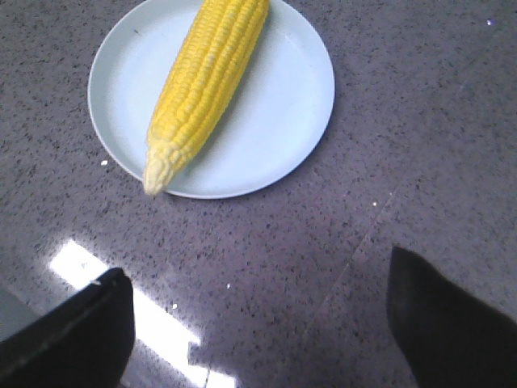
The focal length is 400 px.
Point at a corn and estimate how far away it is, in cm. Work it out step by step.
Location: (212, 60)
Opposite edges: (167, 78), (227, 105)
Apparent size = √((227 − 167)² + (105 − 78)²) = 66 px
Actual size ≈ 4.6 cm
Depth = focal length × actual size ÷ apparent size = 400 × 4.6 ÷ 66 = 27.9 cm
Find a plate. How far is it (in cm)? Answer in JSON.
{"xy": [273, 123], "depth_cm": 31.5}
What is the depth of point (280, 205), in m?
0.297
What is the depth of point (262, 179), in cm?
29.1
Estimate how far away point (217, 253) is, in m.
0.285
